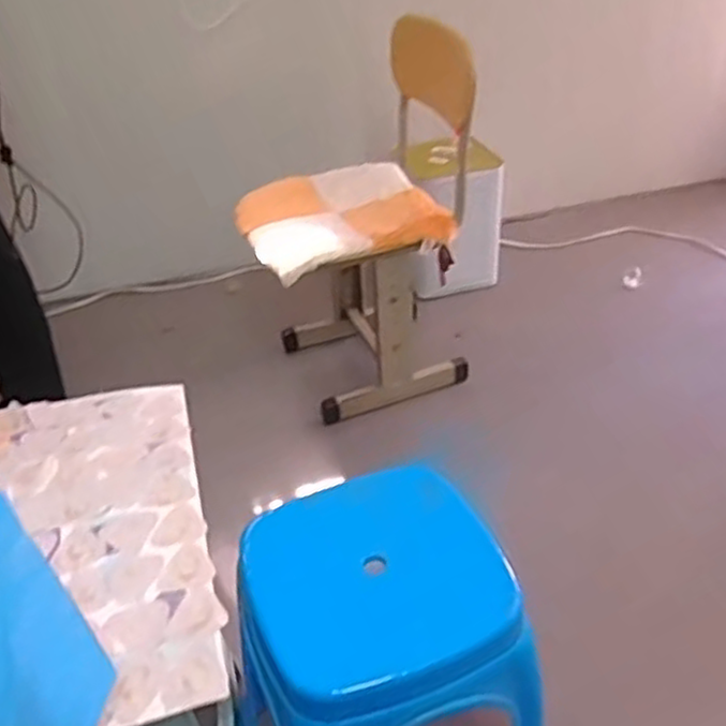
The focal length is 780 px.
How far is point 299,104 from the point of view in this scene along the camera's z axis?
7.420ft

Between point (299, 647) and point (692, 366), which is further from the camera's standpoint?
point (692, 366)

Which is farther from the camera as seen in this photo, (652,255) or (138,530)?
(652,255)

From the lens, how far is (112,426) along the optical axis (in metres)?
1.026

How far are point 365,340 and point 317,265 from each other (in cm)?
49.4

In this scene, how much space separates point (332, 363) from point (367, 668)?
3.972 feet

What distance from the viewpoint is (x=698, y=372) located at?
1.988 m

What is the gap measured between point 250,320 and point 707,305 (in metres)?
1.253

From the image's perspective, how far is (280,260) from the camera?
147.9cm

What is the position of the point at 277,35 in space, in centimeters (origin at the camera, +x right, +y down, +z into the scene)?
(-23.7, -90.3, 215.3)

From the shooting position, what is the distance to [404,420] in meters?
1.849

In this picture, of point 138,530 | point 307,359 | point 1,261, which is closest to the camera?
point 138,530

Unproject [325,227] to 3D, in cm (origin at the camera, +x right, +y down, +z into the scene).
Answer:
(-7.2, -25.9, 149.3)

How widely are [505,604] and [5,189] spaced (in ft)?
4.260

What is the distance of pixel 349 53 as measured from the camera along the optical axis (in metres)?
2.198

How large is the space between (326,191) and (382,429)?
0.564 meters

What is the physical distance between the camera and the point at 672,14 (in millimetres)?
2195

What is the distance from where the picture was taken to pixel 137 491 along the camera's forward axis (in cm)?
92.6

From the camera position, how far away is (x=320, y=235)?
57.85 inches

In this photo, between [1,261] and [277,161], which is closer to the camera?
[1,261]

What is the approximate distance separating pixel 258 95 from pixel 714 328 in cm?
140.1

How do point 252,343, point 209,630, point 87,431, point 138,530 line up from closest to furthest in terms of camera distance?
1. point 209,630
2. point 138,530
3. point 87,431
4. point 252,343

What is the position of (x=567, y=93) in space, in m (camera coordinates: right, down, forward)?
(0.608, -0.798, 2.295)
